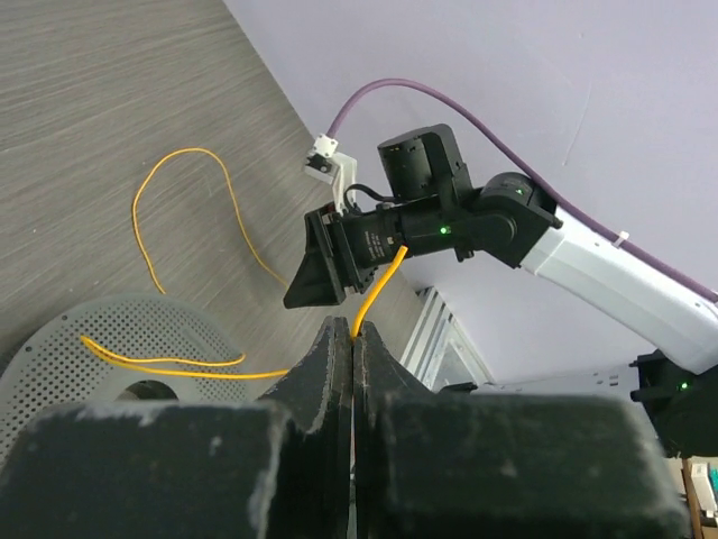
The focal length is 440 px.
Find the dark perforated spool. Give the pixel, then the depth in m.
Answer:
(51,359), 0.299 m

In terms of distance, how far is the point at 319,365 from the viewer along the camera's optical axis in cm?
9.9

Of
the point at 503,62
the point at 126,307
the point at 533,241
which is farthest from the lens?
the point at 503,62

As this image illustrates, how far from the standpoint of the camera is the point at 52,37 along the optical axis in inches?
16.90

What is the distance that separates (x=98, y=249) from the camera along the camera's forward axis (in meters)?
0.41

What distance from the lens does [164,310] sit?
1.213 feet

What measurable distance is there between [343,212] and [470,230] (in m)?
0.13

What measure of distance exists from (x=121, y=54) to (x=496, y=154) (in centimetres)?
50.9

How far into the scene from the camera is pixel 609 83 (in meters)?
0.56

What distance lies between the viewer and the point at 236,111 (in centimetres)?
59.2

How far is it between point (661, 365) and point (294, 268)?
0.43m

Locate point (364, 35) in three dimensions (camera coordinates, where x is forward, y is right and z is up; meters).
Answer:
(0.637, 0.006, 0.344)

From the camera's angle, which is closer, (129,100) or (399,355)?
(129,100)

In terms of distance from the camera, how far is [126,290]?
416 mm

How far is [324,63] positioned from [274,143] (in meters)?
0.16

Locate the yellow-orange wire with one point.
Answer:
(381, 281)

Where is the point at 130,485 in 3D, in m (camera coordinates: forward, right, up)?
(0.030, -0.016, -0.015)

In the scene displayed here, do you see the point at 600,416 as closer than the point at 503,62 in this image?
Yes

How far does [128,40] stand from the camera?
0.49 m
